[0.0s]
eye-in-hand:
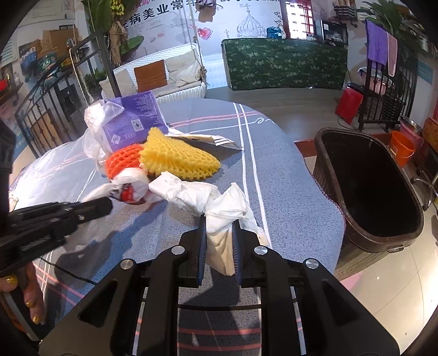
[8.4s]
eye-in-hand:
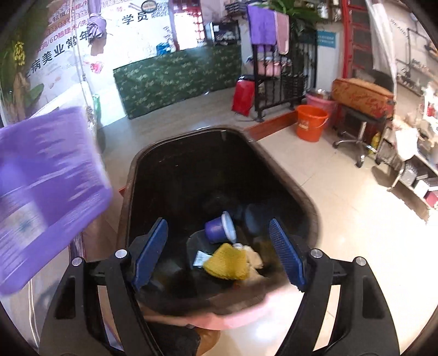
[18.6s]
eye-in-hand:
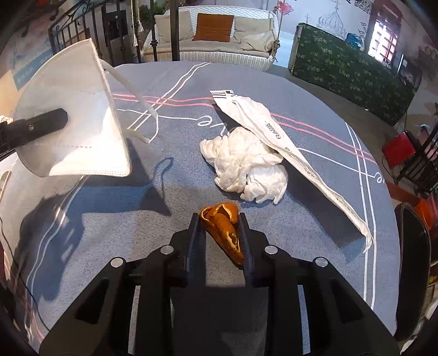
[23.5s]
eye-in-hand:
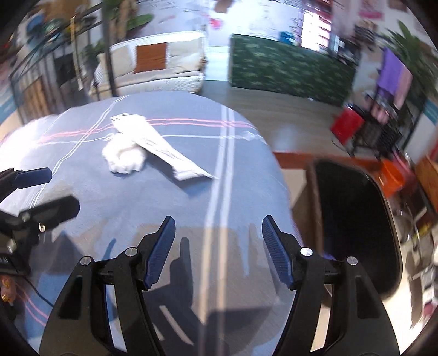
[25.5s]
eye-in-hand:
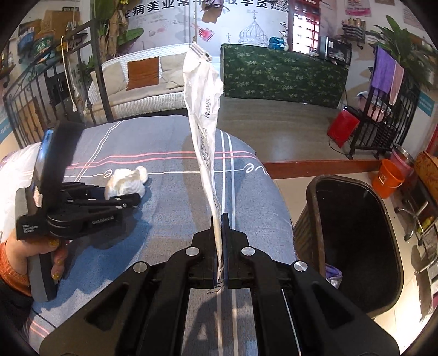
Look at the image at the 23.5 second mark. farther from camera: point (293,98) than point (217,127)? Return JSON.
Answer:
{"result": true}
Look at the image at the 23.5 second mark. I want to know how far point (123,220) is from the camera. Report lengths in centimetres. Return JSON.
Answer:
{"result_cm": 15}
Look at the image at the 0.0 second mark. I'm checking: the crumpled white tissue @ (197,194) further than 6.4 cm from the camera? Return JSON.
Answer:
{"result": true}
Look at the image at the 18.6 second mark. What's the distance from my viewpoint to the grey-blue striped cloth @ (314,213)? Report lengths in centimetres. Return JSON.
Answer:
{"result_cm": 14}
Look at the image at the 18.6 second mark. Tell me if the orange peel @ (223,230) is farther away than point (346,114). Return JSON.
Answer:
{"result": false}
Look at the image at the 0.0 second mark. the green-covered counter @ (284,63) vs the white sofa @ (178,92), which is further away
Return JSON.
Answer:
{"result": "green-covered counter"}
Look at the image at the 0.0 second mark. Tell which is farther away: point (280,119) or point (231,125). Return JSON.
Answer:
{"result": "point (280,119)"}
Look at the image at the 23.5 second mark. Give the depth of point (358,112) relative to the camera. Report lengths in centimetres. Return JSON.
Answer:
{"result_cm": 99}
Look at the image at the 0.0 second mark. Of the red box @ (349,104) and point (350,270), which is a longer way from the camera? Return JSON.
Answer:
{"result": "red box @ (349,104)"}
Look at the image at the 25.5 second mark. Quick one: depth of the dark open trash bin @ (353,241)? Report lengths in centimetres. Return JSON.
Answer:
{"result_cm": 30}
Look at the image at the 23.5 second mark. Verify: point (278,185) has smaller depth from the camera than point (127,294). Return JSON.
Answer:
{"result": false}
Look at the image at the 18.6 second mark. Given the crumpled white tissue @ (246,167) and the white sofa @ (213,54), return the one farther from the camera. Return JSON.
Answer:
{"result": "white sofa"}
